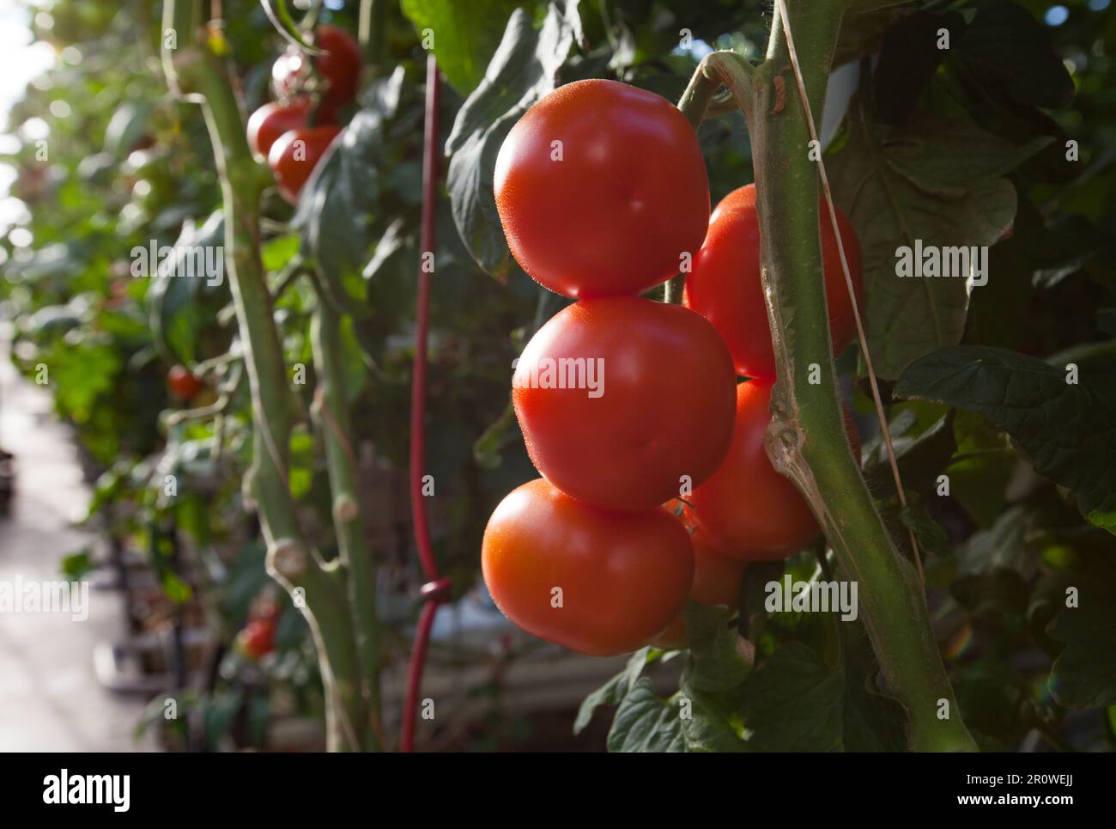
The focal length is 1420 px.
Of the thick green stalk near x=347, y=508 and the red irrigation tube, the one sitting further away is the thick green stalk.
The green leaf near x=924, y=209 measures 0.070 m across.
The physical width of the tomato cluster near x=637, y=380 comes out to 0.115 m.
